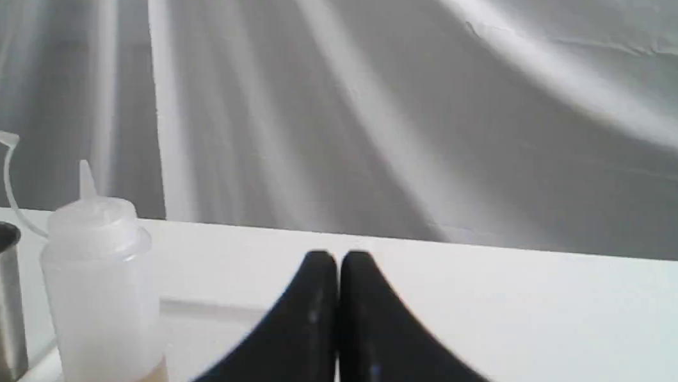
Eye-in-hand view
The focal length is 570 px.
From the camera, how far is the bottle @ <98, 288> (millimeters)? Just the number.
360
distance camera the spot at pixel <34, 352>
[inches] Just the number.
19.5
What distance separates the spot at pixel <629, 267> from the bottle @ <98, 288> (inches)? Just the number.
22.1
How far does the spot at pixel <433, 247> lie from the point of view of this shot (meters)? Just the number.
0.687
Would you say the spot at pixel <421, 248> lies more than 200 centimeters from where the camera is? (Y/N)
N
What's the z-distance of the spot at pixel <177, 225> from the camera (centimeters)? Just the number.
72.3
